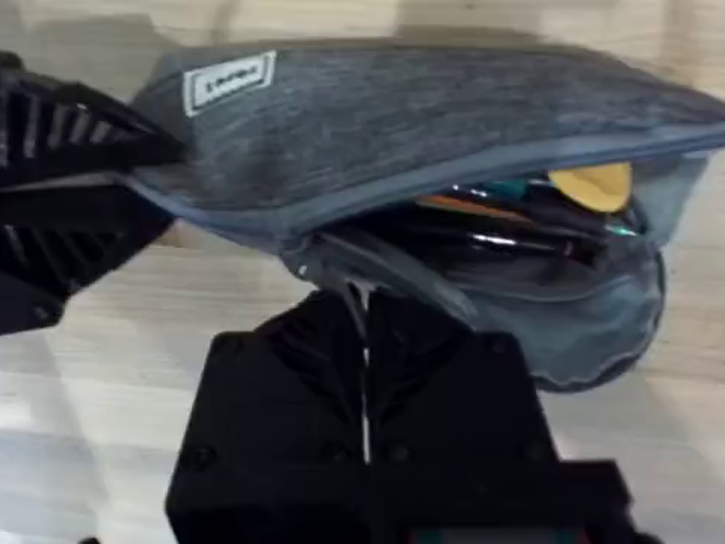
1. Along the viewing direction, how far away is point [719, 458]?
31.8 centimeters
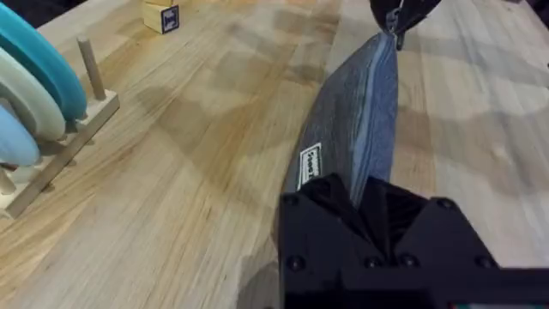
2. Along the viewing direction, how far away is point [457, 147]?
35.2 centimeters
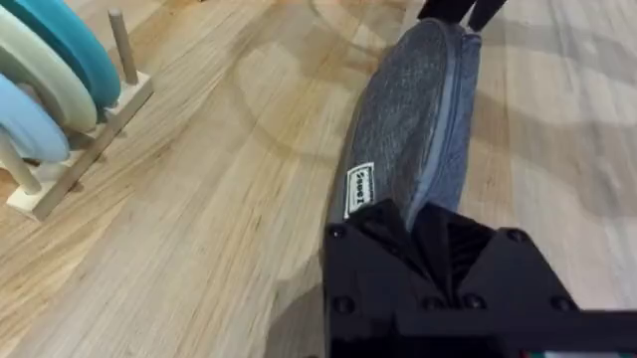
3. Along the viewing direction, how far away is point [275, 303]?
21.9 centimeters
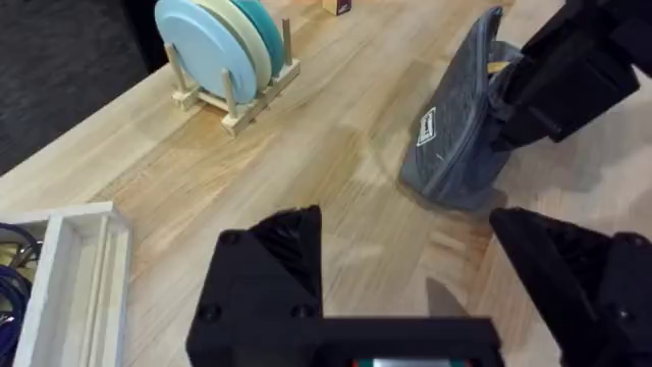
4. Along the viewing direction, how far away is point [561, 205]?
34.9 centimeters
